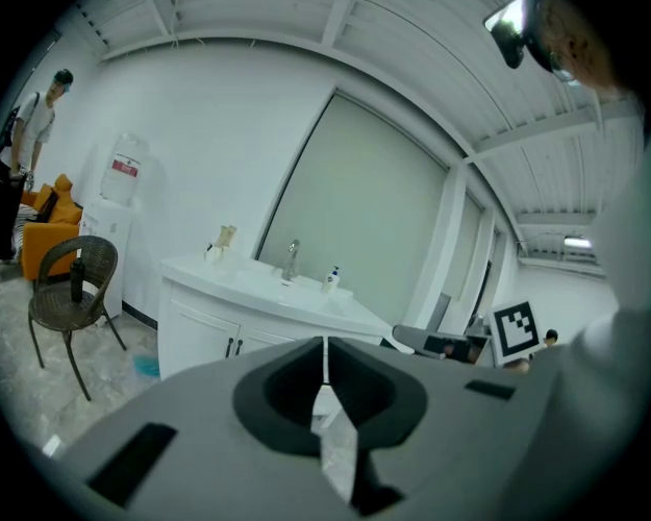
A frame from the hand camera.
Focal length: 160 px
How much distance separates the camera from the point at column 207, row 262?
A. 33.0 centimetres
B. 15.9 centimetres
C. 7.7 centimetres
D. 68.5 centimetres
D. 68.5 centimetres
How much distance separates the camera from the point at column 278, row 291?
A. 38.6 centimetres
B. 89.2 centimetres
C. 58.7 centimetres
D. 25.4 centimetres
B. 89.2 centimetres
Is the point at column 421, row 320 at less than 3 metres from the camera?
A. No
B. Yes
B. Yes
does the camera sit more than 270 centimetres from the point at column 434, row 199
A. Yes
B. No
B. No
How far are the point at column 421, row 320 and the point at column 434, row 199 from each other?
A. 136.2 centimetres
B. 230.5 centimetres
A. 136.2 centimetres
